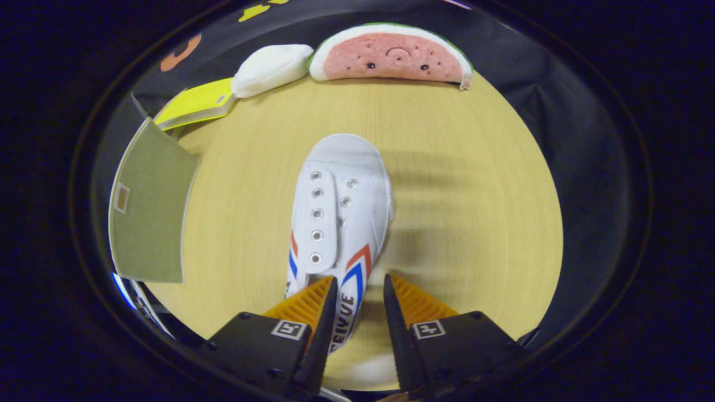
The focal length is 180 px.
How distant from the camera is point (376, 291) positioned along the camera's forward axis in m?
0.15

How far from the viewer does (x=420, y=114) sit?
221 mm

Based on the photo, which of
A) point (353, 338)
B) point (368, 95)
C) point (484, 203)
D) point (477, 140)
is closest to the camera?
point (353, 338)

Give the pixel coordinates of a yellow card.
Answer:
[195, 103]

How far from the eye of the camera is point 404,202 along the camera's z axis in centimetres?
17.7

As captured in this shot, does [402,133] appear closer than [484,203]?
No

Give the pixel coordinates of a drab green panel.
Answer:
(149, 215)

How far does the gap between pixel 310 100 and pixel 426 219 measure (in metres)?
0.28

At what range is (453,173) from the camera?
0.19 meters

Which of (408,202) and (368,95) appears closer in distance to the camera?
(408,202)

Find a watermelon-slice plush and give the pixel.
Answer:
(391, 56)

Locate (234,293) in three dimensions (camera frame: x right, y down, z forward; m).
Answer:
(-0.158, 0.124, 0.151)

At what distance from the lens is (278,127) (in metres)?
0.23

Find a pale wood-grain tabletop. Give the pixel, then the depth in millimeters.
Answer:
[475,184], 181 millimeters

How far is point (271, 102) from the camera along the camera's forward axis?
0.848 ft

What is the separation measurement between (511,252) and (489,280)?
0.158 ft

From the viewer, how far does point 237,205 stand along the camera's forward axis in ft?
0.62

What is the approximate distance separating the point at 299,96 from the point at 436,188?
0.29m

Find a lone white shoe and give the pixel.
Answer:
(338, 206)

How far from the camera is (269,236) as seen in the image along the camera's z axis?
17.3 cm

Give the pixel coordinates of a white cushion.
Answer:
[270,68]

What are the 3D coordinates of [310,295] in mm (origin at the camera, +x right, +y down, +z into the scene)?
(-37, 74, 111)

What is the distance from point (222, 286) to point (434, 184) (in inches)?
11.71
